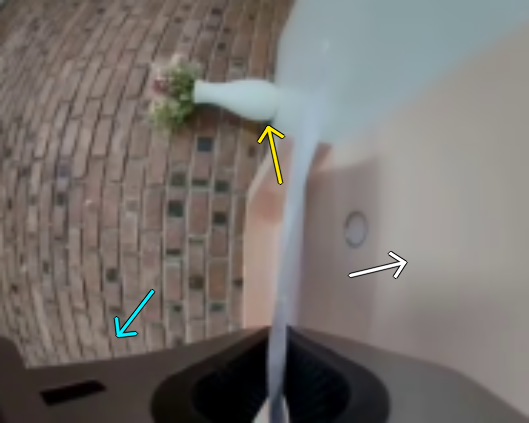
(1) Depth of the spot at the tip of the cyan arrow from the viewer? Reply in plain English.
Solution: Somewhere near 450 mm.
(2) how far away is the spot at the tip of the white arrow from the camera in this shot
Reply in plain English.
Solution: About 109 mm from the camera.
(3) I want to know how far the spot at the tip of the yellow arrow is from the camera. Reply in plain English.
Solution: 588 mm or so.
